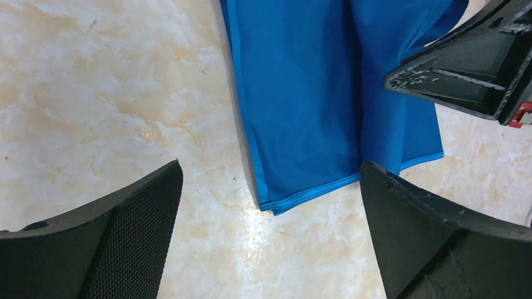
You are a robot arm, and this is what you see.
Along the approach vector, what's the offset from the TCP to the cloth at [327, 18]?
about 8.4 in

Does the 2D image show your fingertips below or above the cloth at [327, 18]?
below

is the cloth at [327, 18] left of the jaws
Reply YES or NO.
NO

